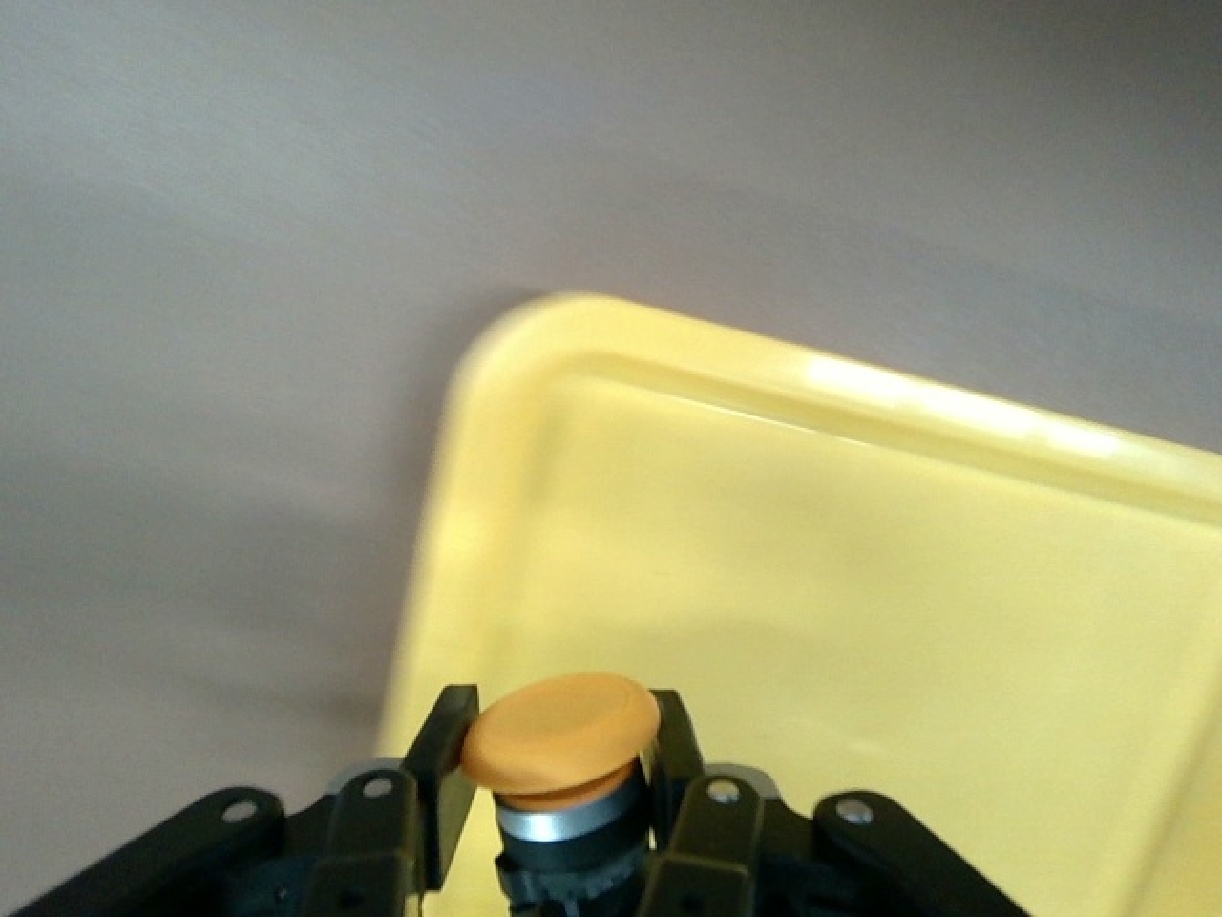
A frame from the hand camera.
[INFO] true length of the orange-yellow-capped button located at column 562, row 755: 37 millimetres.
